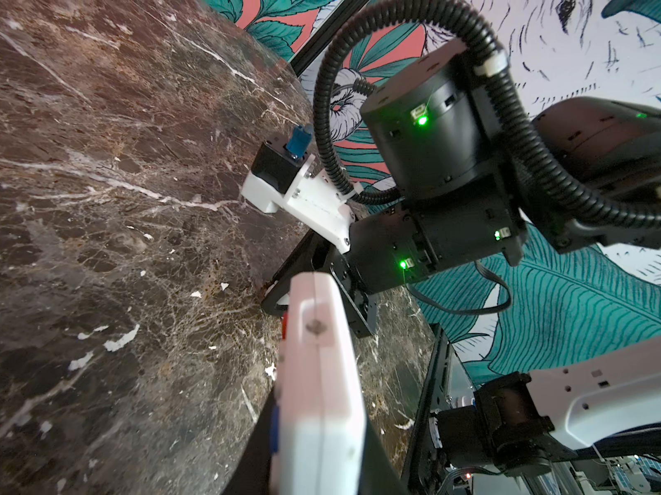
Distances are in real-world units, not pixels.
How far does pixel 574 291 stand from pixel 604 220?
1.863 feet

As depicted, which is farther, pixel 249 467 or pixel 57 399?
pixel 57 399

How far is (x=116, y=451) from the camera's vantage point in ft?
0.46

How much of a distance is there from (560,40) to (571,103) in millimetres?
525

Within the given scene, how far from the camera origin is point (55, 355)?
0.14m

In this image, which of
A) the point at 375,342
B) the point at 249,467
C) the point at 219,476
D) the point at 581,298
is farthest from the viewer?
the point at 581,298

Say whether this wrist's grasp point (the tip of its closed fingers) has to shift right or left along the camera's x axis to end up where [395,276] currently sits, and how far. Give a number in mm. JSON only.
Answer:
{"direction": "right", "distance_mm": 54}

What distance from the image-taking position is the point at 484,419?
0.37 meters

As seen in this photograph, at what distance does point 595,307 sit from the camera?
0.57 meters

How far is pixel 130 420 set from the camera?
15.0 cm

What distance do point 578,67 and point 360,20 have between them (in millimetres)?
624

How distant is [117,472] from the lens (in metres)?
0.14

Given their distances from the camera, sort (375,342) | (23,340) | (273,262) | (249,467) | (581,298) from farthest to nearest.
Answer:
(581,298)
(375,342)
(273,262)
(23,340)
(249,467)

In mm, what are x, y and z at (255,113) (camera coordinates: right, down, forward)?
(-120, -198, 424)

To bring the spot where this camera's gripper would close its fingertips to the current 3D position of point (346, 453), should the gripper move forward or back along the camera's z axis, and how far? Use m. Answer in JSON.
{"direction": "back", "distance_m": 0.048}

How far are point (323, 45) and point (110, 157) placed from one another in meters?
0.67

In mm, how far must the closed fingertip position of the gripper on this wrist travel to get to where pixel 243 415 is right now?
141

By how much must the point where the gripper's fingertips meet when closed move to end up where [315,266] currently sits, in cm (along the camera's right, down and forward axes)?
(-0.5, -3.5, 11.6)

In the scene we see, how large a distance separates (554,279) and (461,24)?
0.63 meters

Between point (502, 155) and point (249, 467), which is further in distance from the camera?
point (502, 155)

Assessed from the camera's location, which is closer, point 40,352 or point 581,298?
point 40,352

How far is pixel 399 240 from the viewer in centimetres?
19.7

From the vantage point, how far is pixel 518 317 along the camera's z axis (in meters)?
0.63

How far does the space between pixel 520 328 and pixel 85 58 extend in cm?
80.5

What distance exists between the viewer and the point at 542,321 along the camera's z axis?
615 millimetres

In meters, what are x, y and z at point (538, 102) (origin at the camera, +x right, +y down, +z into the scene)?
(0.398, -0.261, 0.557)

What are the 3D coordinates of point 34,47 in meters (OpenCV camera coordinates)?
(-0.224, -0.142, 0.189)
